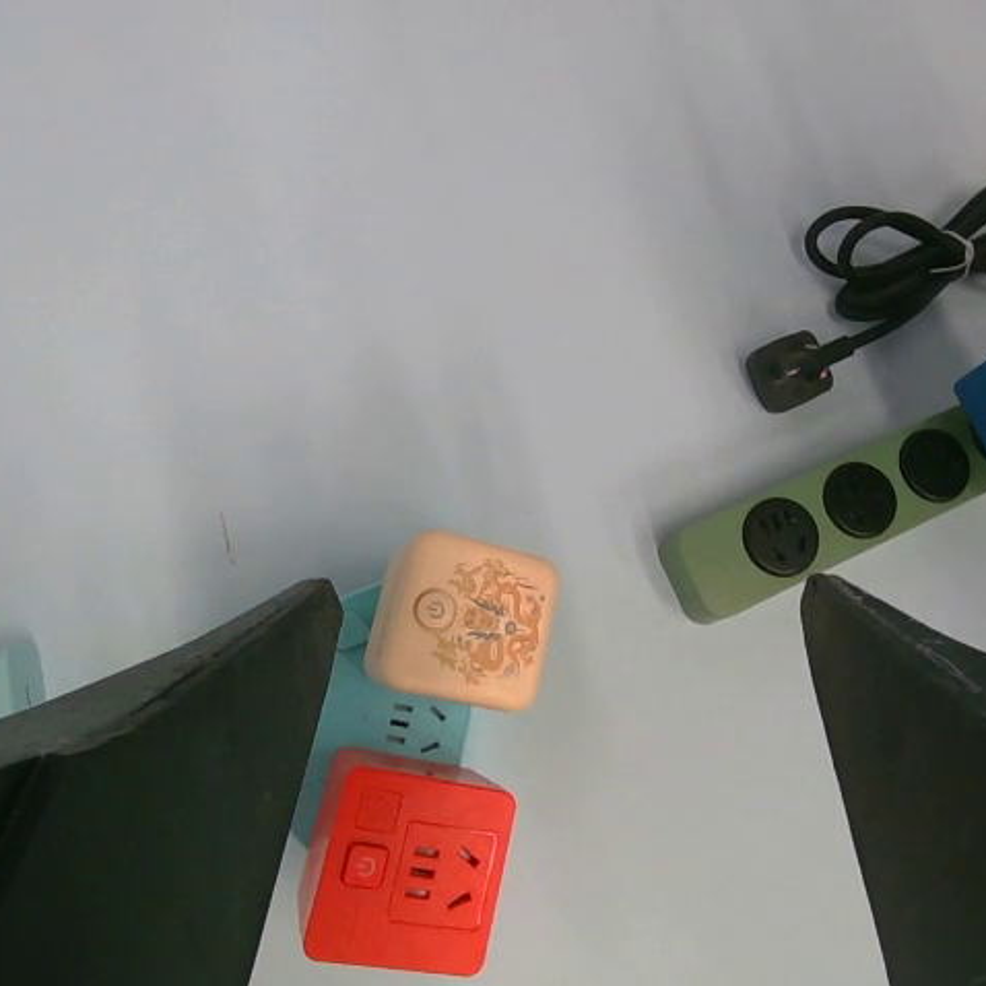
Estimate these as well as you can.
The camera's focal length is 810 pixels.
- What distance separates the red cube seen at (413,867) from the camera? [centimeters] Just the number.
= 25.9
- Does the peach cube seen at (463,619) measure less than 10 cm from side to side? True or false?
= True.
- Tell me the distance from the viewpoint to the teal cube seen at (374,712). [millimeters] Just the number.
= 316
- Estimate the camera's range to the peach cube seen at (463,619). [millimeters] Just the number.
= 279
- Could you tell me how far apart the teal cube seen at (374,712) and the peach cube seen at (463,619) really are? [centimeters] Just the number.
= 6.9
